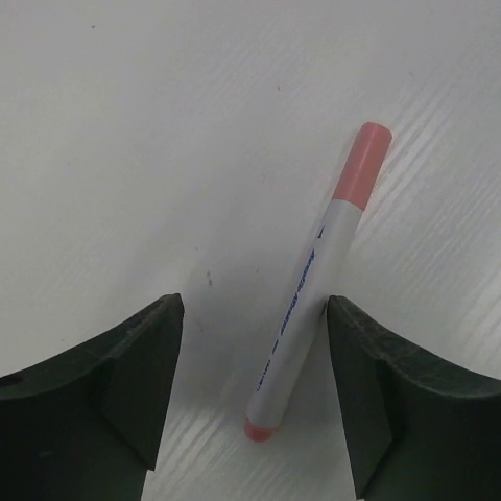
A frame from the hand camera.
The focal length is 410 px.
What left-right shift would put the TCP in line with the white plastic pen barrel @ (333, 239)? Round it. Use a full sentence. The lateral offset of the white plastic pen barrel @ (333, 239) from the gripper fingertips is 0.03 m right.
